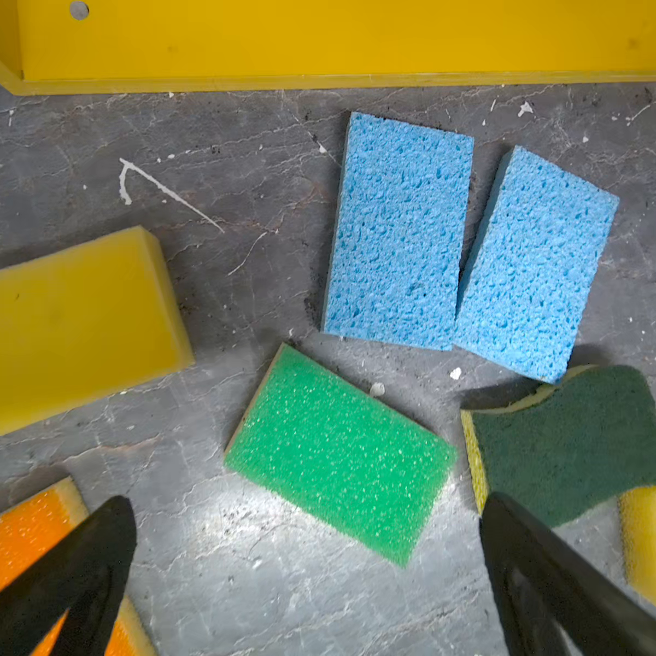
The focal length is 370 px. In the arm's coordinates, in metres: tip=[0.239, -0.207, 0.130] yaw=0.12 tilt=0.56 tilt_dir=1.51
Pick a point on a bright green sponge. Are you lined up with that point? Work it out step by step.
Bright green sponge: at (323, 445)
Spot straight below the gripper: (284, 431)
Gap right in the picture ≈ 0.021 m
Gap up in the picture ≈ -0.008 m
Picture right, in the arm's axes = (cos(yaw), sin(yaw)) = (cos(0.12), sin(0.12)) = (0.993, 0.120)
Picture up, in the arm's axes = (-sin(yaw), cos(yaw)) = (-0.120, 0.993)
Move = gap right × picture right + gap up × picture up = 0.021 × (0.993, 0.120) + (-0.008) × (-0.120, 0.993) = (0.022, -0.005) m
Target = tip + move = (0.239, -0.207) + (0.022, -0.005) = (0.261, -0.212) m
Distance to move = √(0.022² + (-0.005)²) = 0.023 m
Lined up (within 0.02 m)? 0.023 ≥ 0.02, so no
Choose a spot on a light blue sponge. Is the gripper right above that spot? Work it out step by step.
Light blue sponge: at (406, 165)
Spot straight below the gripper: (284, 431)
Gap right in the picture ≈ 0.071 m
Gap up in the picture ≈ 0.140 m
Picture right, in the arm's axes = (cos(yaw), sin(yaw)) = (cos(0.12), sin(0.12)) = (0.993, 0.120)
Picture up, in the arm's axes = (-sin(yaw), cos(yaw)) = (-0.120, 0.993)
Move = gap right × picture right + gap up × picture up = 0.071 × (0.993, 0.120) + 0.140 × (-0.120, 0.993) = (0.054, 0.148) m
Target = tip + move = (0.239, -0.207) + (0.054, 0.148) = (0.293, -0.059) m
Distance to move = √(0.054² + 0.148²) = 0.158 m
Lined up (within 0.02 m)? 0.158 ≥ 0.02, so no
